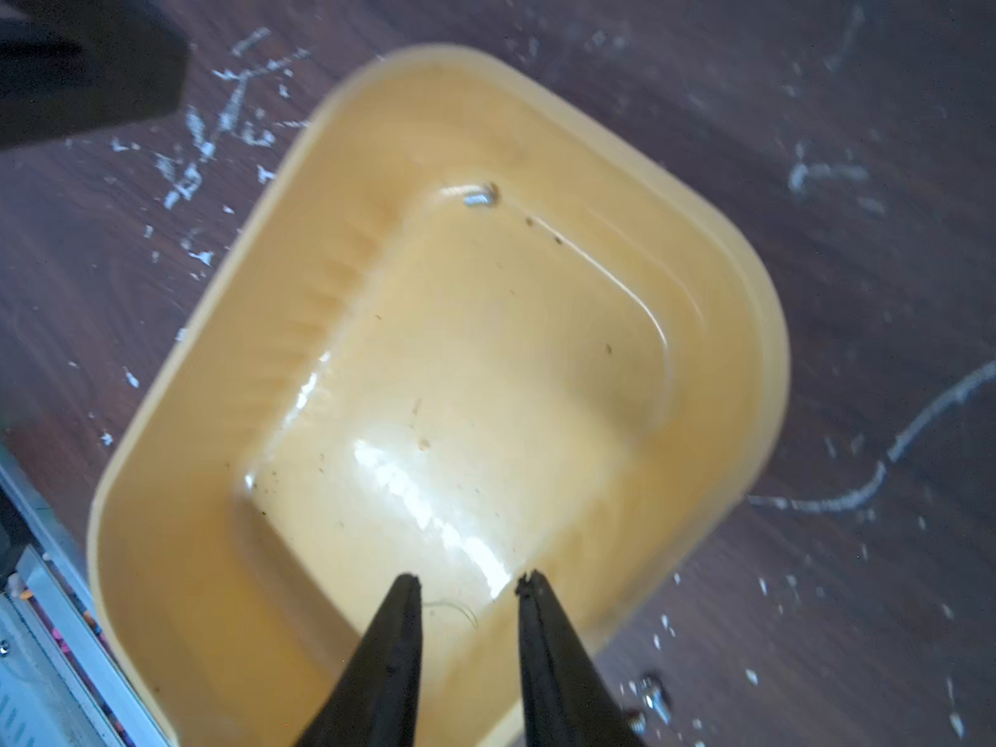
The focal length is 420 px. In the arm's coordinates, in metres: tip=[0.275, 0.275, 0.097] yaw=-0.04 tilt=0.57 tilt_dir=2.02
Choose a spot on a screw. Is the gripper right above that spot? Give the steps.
Screw: pixel (652, 688)
Spot straight below the gripper: (523, 500)
Offset right in the picture ≈ 0.052 m
Offset up in the picture ≈ -0.066 m
Picture right, in the arm's axes = (cos(yaw), sin(yaw)) = (cos(-0.04), sin(-0.04)) = (0.999, -0.040)
Picture up, in the arm's axes = (-sin(yaw), cos(yaw)) = (0.040, 0.999)
Move = offset right × picture right + offset up × picture up = 0.052 × (0.999, -0.040) + (-0.066) × (0.040, 0.999) = (0.049, -0.068) m
Target = tip + move = (0.275, 0.275) + (0.049, -0.068) = (0.324, 0.207) m
Length of the move = √(0.049² + (-0.068)²) = 0.084 m
Lined up (within 0.02 m)? 0.084 ≥ 0.02, so no
